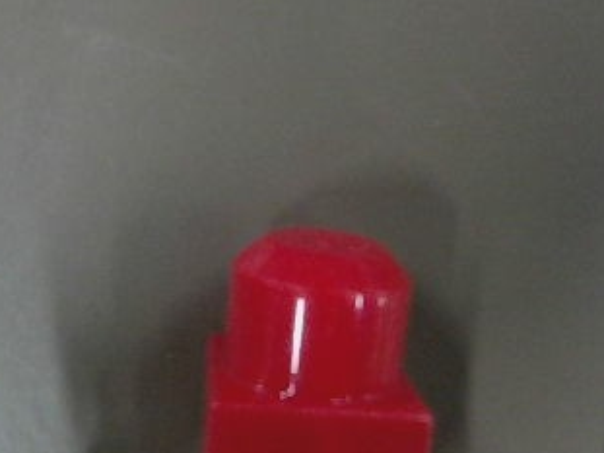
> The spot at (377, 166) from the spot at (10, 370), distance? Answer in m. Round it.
About 0.07 metres.
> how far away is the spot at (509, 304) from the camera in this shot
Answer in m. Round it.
About 0.16 metres.
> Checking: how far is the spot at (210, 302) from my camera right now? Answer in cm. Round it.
About 15 centimetres.
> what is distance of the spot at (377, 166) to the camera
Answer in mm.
About 148 millimetres.
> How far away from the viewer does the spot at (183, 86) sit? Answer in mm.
About 142 millimetres.
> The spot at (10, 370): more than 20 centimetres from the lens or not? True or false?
False.
